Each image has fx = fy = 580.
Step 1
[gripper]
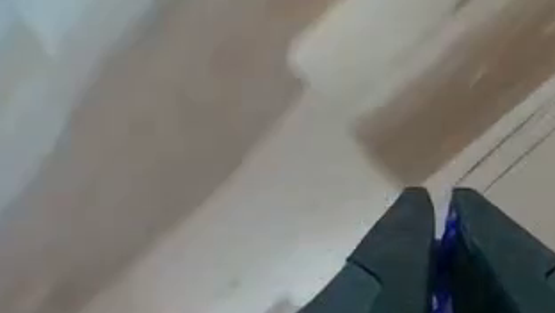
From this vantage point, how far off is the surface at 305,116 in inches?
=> From the lens, the surface at 305,116 is about 5.4 inches away.
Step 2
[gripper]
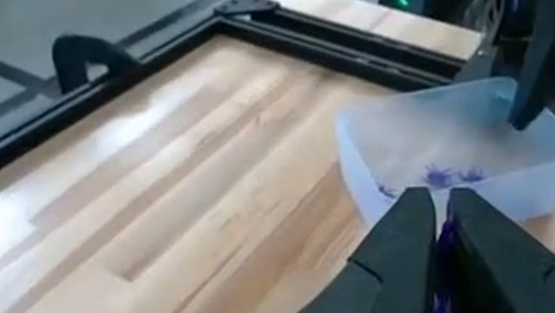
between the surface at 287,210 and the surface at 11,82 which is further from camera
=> Of the surface at 287,210 and the surface at 11,82, the one sitting further away is the surface at 11,82.
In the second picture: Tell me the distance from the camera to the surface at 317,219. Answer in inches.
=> The estimated depth of the surface at 317,219 from the camera is 19.1 inches.
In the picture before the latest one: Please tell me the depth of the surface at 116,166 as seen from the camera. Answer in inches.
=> The range from the camera to the surface at 116,166 is 6.3 inches.
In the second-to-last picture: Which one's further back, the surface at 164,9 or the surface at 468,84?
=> Between the surface at 164,9 and the surface at 468,84, the object deeper in the scene is the surface at 164,9.
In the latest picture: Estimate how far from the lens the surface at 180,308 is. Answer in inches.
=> The surface at 180,308 lies at roughly 16.8 inches from the camera.
